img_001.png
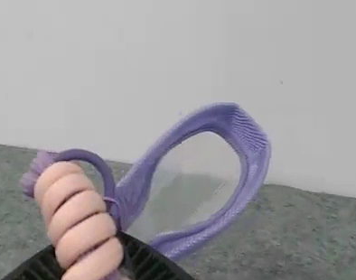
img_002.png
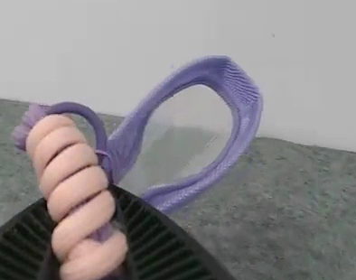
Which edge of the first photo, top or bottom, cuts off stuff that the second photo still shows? bottom
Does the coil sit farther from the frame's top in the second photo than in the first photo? no
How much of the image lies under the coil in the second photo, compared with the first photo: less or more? more
